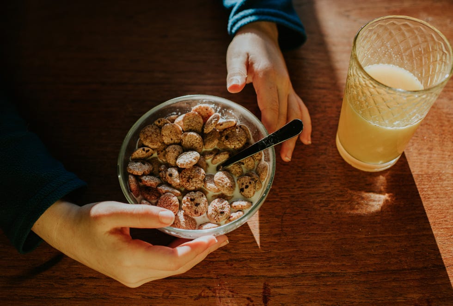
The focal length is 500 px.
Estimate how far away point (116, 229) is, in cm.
39.6
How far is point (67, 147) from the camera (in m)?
0.47
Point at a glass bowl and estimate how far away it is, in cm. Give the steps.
Location: (225, 114)
Opposite edges: (131, 128), (271, 182)
Size in pixels = sqrt((271 - 131)**2 + (182 - 128)**2) = 150 px
Physical size ~ 13.3 cm
Depth = focal length * physical size / size in pixels = 500 * 13.3 / 150 = 44.3 cm
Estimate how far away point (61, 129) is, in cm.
48.4
